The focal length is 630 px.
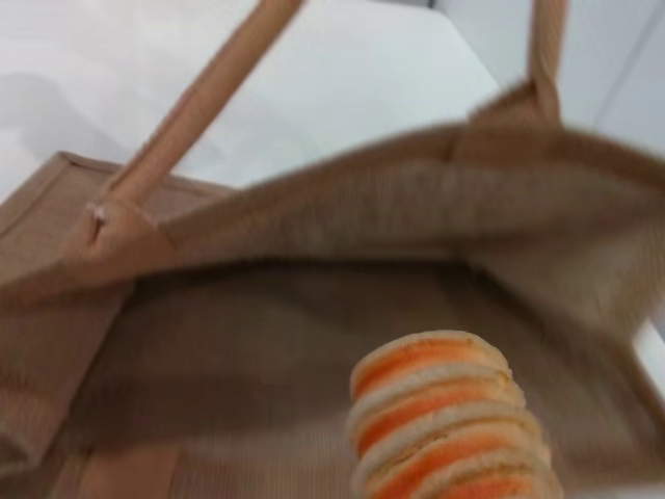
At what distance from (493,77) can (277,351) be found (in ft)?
1.699

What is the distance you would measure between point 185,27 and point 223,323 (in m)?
0.399

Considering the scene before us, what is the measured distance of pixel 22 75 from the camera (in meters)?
0.527

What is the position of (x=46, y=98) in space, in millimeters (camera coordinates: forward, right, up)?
(512, -236, 123)

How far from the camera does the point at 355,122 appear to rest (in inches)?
23.70

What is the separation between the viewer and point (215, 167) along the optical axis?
0.499 meters

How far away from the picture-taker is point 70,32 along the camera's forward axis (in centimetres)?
59.5

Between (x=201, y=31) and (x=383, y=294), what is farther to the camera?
(x=201, y=31)

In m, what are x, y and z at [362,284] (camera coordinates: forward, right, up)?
(0.433, 0.016, -0.023)

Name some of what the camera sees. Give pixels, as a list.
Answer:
- bread (447, 421)

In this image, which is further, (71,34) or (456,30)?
(456,30)

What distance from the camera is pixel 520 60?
28.68 inches

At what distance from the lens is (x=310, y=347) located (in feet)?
1.268

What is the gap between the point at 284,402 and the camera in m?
0.356

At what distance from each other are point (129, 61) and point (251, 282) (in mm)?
294

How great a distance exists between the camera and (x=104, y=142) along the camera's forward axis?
1.601 feet

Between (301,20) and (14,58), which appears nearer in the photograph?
(14,58)

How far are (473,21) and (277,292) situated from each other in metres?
0.567
